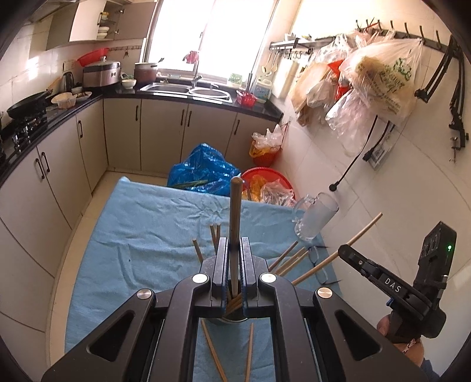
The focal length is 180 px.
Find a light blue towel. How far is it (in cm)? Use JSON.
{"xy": [139, 246], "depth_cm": 38.0}
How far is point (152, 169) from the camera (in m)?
1.50
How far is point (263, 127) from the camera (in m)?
1.34
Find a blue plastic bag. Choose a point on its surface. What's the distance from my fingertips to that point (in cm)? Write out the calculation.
Where the fingertips would meet: at (234, 243), depth ≈ 13.1 cm
Blue plastic bag: at (206, 166), depth ≈ 87.0 cm
Ahead = object depth - fingertip depth = 87.0 - 13.1 = 73.9 cm
Right of the fingertips ≈ -13.4 cm
Down from the fingertips ≈ -17.9 cm
Total distance = √(ahead² + right² + down²) = √(73.9² + (-13.4)² + (-17.9)²) = 77.2 cm
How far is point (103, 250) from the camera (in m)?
0.33
